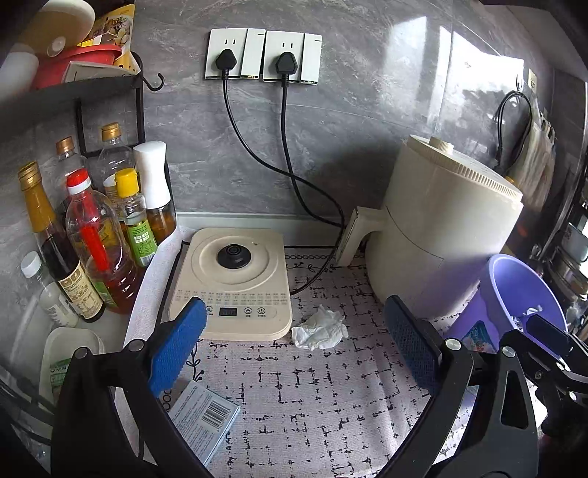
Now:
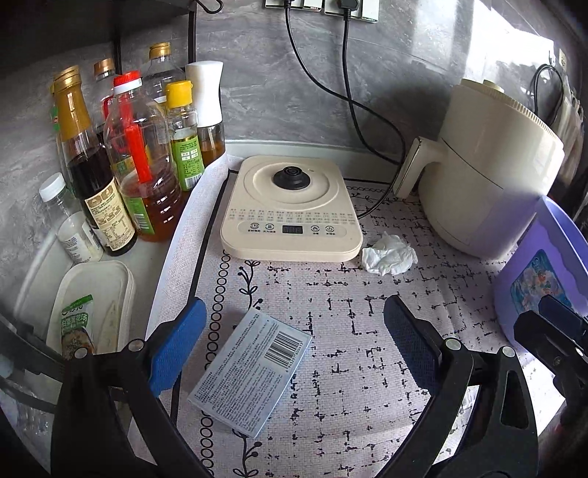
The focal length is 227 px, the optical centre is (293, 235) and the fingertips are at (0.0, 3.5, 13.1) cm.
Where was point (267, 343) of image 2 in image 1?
[203, 409]
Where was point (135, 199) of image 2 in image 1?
[98, 282]
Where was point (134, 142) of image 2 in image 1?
[90, 239]
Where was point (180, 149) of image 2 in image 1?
[133, 233]
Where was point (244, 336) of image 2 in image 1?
[186, 402]
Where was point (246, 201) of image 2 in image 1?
[191, 282]
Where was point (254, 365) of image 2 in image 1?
[193, 424]
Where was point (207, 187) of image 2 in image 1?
[161, 264]
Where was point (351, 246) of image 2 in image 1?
[280, 327]
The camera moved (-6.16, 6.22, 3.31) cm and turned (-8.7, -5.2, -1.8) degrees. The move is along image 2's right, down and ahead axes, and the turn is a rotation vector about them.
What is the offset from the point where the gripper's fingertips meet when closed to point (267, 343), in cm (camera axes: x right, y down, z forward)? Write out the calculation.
Match in image 1: (203, 409)
Lens distortion: too large to triangulate
Estimated depth ≈ 17.5 cm
Right of the camera ≈ -2.2 cm
Down from the camera ≈ 9.1 cm
Offset = (right, down, depth) − fingertips = (-2.2, 9.1, 17.5) − (0.0, 3.5, 13.1) = (-2.2, 5.6, 4.4) cm
Is that point where the fingertips would close? no
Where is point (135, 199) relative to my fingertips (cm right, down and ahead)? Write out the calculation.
Match in image 1: (98, 282)
Lens distortion: too large to triangulate
Estimated depth ≈ 21.4 cm
Right of the camera ≈ -18.4 cm
Down from the camera ≈ -4.2 cm
Offset = (right, down, depth) − fingertips = (-18.4, -4.2, 21.4) − (0.0, 3.5, 13.1) = (-18.4, -7.7, 8.3) cm
Is that point where the fingertips would close? no
